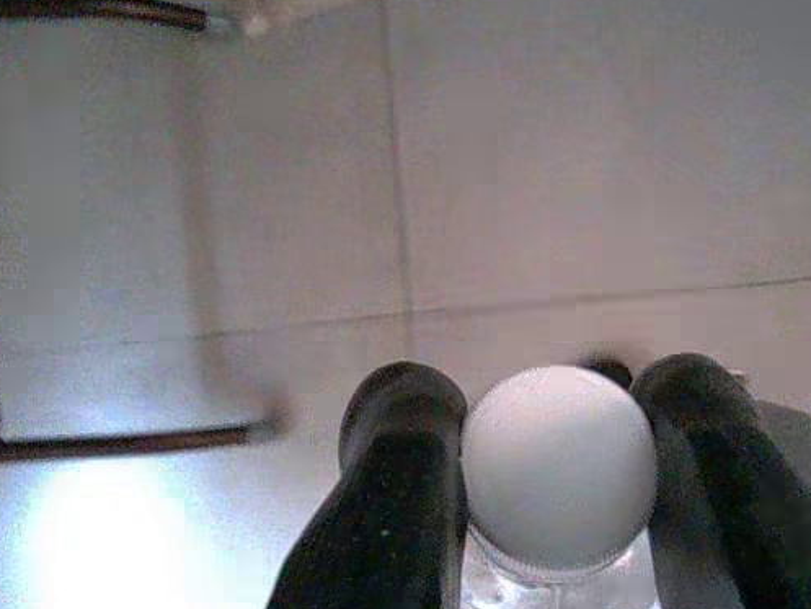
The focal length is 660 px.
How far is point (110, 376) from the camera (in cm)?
68.6
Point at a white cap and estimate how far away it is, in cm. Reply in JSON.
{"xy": [557, 444], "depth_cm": 8.6}
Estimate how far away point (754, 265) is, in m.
0.623
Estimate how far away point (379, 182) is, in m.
0.651
